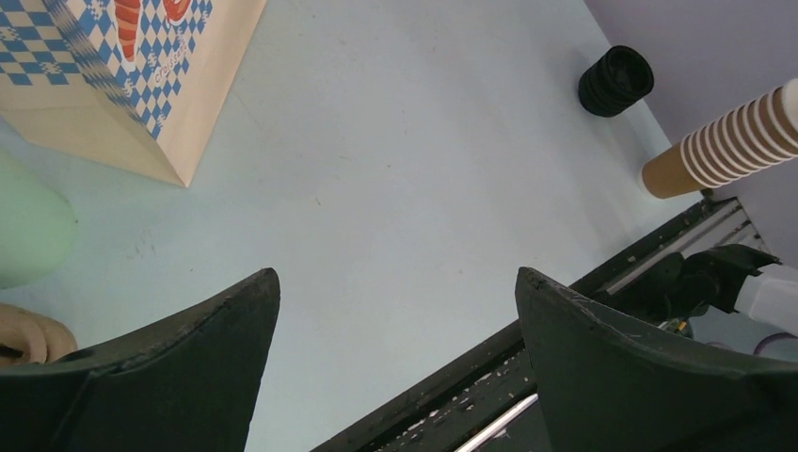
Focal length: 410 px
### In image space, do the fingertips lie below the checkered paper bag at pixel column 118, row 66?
Yes.

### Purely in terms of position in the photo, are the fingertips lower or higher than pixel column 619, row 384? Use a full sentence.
In the photo, the fingertips appear higher than pixel column 619, row 384.

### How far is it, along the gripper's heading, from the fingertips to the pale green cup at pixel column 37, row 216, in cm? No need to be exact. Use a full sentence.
Counting only the direction the gripper points, the pale green cup at pixel column 37, row 216 is ahead of the jaw tips by 13 centimeters.

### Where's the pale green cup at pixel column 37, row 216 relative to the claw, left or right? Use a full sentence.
From the hand's current position, the pale green cup at pixel column 37, row 216 is to the left.

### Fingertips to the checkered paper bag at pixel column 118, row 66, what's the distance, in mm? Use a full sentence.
The distance separating the checkered paper bag at pixel column 118, row 66 from the fingertips is 249 millimeters.

